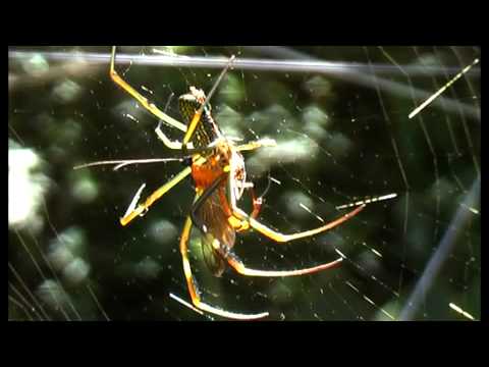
Query: What distance separates the spider at (214,191) from the camera?
Result: It's about 31.0 cm away.
Query: If I drew a straight line from the spot at pixel (425,300) to the spot at pixel (443,71), how long would it be?
Result: They're about 7.0 cm apart.
Query: Compute the depth of the spot at pixel (443,71) in camera coordinates.
Result: The spot at pixel (443,71) sits about 31.7 cm away.
Query: I want to know how far the spot at pixel (449,120) is from the camera.
Result: That's 31.7 cm.
Query: From where this photo was taken, how far away is the spot at pixel (145,172)?
Result: It's about 34.0 cm away.
Query: Let me check the distance from the spider at (214,191) to the spot at pixel (145,172).
Result: That's roughly 3.9 cm.
Query: i need the depth for the spot at pixel (425,300)
Result: Close to 32.9 cm.
